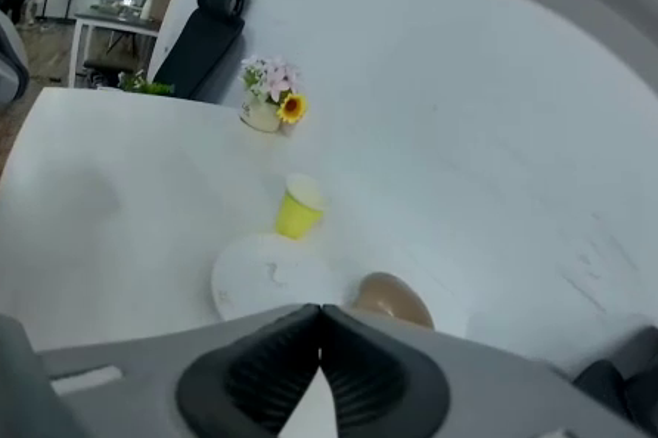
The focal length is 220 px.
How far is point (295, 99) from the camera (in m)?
0.573
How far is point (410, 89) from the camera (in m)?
0.419
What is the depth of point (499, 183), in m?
0.336
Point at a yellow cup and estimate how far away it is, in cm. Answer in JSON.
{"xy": [301, 208], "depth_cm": 28.3}
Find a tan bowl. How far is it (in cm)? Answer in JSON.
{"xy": [381, 291], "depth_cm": 28.6}
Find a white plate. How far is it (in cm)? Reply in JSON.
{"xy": [269, 270], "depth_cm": 25.7}
